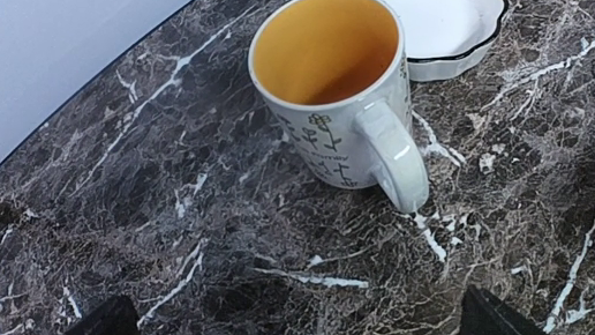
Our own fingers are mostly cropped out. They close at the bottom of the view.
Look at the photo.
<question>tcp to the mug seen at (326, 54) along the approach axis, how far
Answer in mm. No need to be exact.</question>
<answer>194 mm</answer>
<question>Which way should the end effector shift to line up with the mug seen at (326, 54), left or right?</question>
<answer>right</answer>
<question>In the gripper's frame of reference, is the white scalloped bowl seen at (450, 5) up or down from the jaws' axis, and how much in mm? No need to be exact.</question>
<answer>up 40 mm</answer>
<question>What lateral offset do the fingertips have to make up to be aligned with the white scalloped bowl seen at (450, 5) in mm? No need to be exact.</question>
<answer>right 144 mm</answer>
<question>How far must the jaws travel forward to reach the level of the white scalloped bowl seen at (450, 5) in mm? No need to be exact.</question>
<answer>287 mm</answer>
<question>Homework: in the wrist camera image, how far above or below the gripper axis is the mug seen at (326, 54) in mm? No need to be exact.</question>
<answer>up 15 mm</answer>
